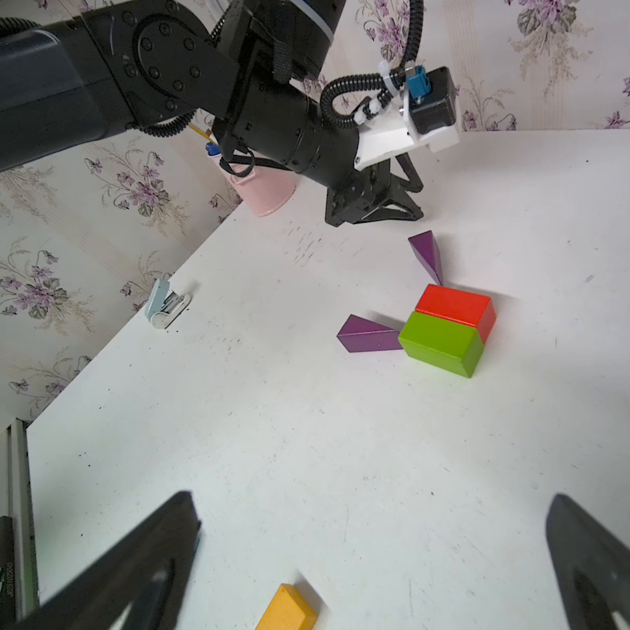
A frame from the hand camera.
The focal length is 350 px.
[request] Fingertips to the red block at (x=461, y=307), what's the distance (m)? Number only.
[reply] 0.220
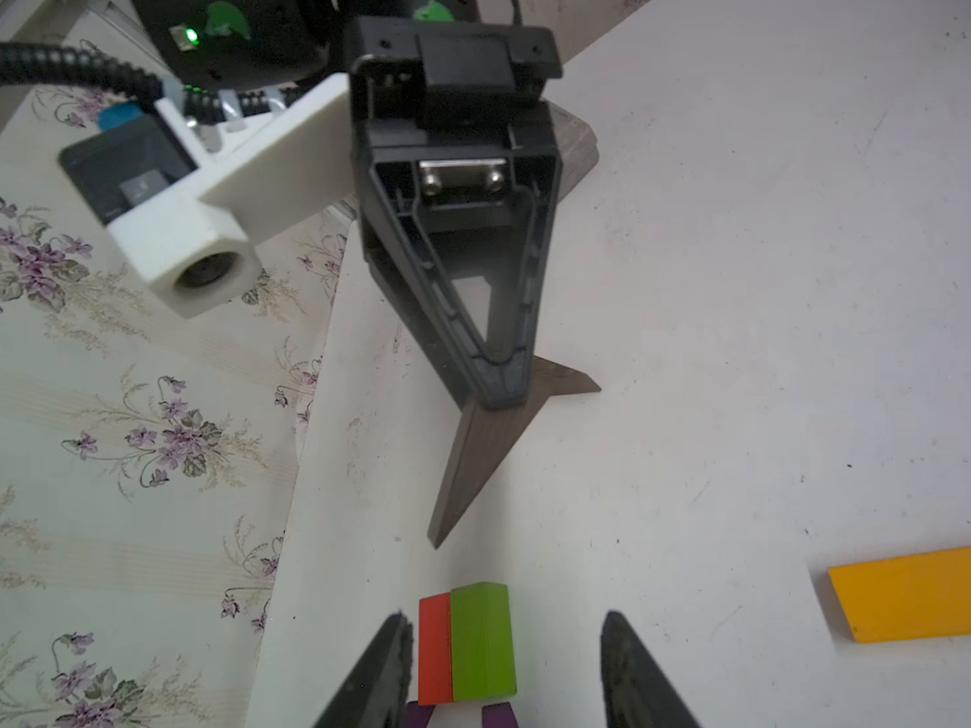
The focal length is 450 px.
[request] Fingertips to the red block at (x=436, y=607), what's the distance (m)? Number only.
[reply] 0.234
